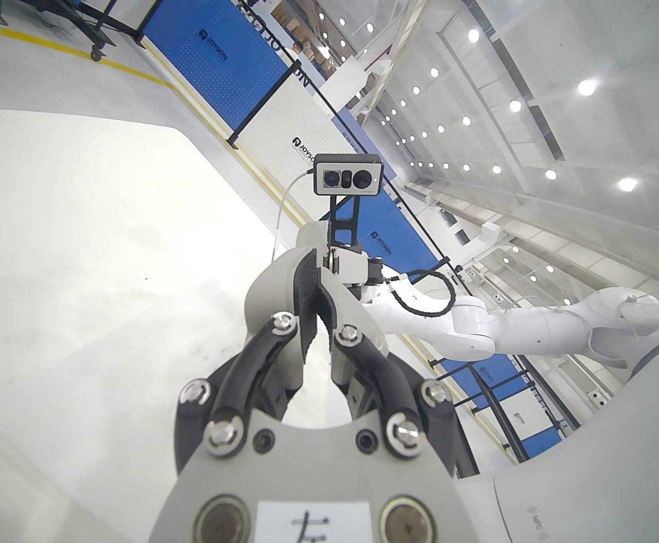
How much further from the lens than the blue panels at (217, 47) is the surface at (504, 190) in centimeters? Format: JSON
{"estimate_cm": 357}

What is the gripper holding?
The gripper doesn't appear to be holding any object.

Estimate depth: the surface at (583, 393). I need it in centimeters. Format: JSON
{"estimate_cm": 405}

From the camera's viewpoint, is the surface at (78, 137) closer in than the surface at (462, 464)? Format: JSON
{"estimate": true}

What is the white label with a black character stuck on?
The gripper's base

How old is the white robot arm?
The photo doesn't show how old the robot arm is.

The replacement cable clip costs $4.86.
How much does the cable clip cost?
$4.86

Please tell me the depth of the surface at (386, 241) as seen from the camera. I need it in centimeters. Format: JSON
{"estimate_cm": 343}

